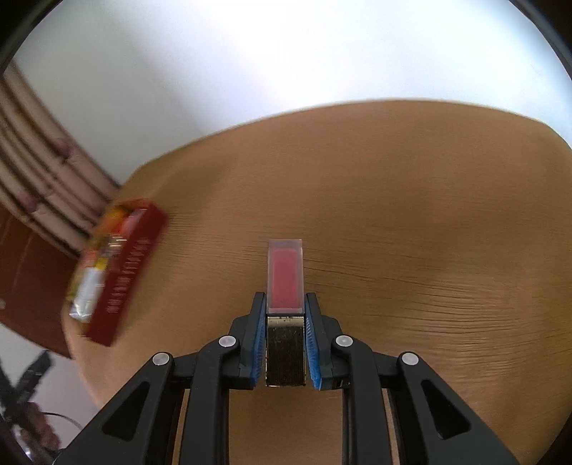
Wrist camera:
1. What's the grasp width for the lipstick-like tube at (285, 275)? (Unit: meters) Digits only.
0.017
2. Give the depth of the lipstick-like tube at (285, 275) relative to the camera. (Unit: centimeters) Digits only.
11.2
